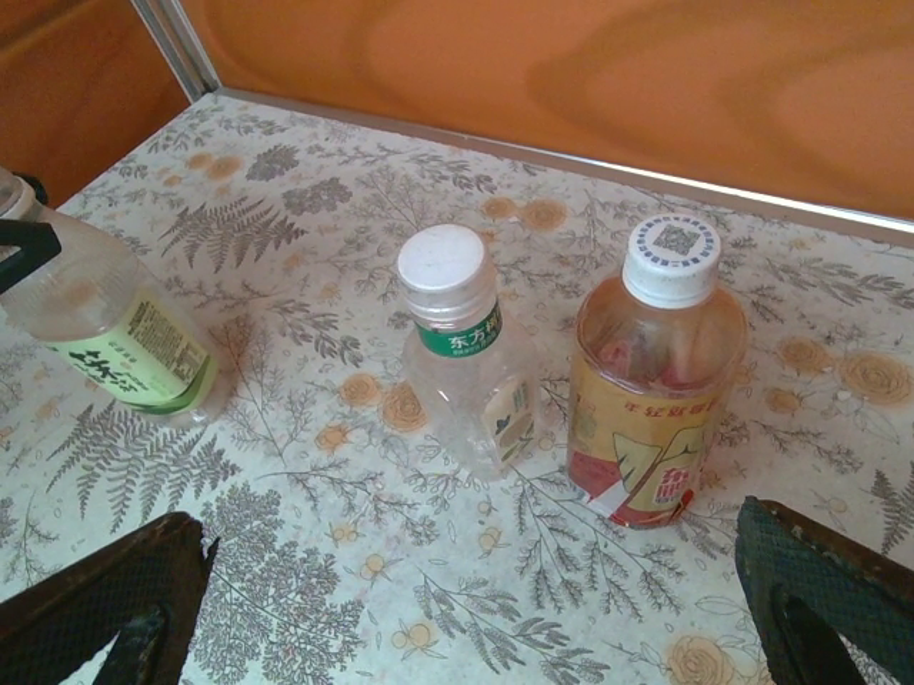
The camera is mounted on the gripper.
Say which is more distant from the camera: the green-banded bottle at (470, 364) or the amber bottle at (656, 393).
That's the green-banded bottle.
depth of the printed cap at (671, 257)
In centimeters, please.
Its depth is about 17.6 centimeters.
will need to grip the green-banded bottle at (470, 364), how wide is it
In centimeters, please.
Around 6.5 centimeters, I'd say.
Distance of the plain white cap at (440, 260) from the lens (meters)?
0.224 meters.
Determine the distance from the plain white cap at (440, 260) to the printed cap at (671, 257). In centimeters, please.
8.9 centimeters or so.
